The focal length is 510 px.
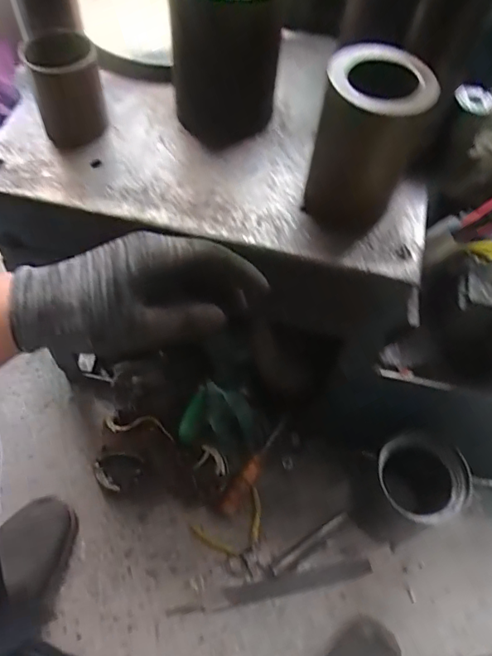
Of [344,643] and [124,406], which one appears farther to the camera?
[124,406]

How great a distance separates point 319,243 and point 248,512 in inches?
17.29

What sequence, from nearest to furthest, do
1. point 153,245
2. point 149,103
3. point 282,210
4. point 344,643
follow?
point 153,245 → point 282,210 → point 149,103 → point 344,643

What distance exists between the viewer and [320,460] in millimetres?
800

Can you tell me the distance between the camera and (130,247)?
0.352m

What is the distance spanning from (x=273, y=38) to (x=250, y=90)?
60mm

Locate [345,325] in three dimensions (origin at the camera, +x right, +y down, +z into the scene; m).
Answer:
(0.110, -0.003, 0.564)

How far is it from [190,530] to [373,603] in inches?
10.93

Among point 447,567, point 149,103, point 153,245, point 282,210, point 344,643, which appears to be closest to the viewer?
point 153,245

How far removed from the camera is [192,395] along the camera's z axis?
0.804 m

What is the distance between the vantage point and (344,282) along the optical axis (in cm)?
49.8

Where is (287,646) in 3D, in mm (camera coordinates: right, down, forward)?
(56, 432, 696)

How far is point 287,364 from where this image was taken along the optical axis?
77.9 centimetres

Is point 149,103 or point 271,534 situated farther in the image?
point 271,534

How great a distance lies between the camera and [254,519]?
74.9cm

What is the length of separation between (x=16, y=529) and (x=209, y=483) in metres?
0.284

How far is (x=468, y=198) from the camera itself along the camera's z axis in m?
0.674

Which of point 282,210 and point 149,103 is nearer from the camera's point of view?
point 282,210

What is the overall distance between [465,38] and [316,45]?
21.5cm

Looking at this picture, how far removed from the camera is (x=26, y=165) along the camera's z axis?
0.541m

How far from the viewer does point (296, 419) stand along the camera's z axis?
2.625ft

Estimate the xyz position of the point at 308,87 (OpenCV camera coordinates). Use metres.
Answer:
(0.077, -0.295, 0.629)

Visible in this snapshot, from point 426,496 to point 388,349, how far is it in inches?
13.62
